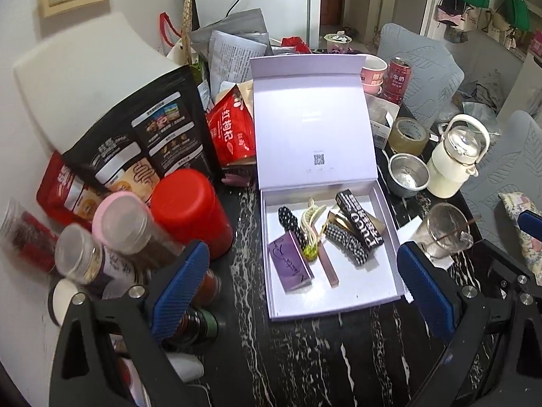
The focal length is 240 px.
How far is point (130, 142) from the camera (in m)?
0.277
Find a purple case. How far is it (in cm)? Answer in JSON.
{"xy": [294, 273], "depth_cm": 34.8}
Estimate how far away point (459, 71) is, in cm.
49.9
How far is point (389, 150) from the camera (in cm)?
56.0
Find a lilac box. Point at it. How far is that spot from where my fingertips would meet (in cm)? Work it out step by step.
Where the fingertips would meet: pixel (300, 235), depth ≈ 13.1 cm
Lilac box: pixel (313, 134), depth ≈ 42.8 cm
Ahead = object depth − fingertip depth = 42.8 − 13.1 = 29.7 cm
Right of the fingertips ≈ 2.4 cm
Down from the fingertips ≈ -10.6 cm
Distance = √(ahead² + right² + down²) = √(29.7² + 2.4² + (-10.6)²) = 31.6 cm
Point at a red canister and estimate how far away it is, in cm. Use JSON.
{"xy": [185, 205], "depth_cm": 28.5}
